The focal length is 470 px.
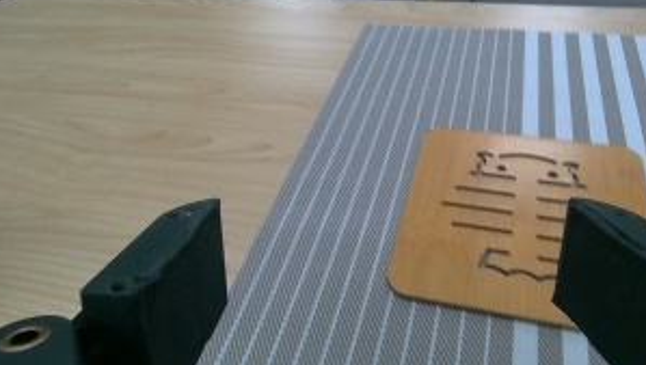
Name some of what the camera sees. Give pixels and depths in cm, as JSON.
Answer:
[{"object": "wooden coaster", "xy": [517, 217], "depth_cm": 26.7}, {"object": "striped placemat", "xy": [383, 355], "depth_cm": 22.4}]

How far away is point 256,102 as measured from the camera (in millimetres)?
394

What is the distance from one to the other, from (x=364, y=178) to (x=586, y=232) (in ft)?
0.765

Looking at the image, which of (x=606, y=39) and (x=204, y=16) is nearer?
(x=606, y=39)

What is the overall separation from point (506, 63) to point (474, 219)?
180 millimetres

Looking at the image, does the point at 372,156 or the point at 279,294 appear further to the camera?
the point at 372,156

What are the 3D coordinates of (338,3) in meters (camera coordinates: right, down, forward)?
(0.017, -0.191, 0.506)

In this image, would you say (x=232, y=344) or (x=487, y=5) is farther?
(x=487, y=5)

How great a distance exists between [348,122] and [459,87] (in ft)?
0.310

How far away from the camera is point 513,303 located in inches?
9.00

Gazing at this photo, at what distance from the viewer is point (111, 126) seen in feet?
1.297

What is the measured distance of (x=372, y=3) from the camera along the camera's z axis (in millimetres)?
496

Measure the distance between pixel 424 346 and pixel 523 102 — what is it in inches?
8.38

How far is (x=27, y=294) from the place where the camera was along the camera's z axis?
28.3 centimetres

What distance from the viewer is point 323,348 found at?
231 mm

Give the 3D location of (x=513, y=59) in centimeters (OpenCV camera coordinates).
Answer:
(16.1, -10.4, 38.9)

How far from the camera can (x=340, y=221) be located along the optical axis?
28.8 cm

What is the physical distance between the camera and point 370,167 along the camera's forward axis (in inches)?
12.54
